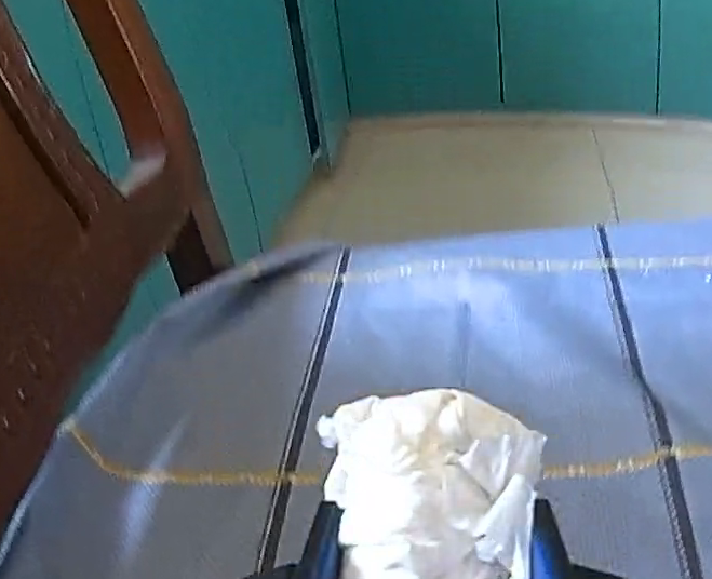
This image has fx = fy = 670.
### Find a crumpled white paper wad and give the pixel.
429,557

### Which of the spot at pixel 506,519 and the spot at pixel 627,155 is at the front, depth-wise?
the spot at pixel 506,519

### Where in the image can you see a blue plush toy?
blue plush toy not visible

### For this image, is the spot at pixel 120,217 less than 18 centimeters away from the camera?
no

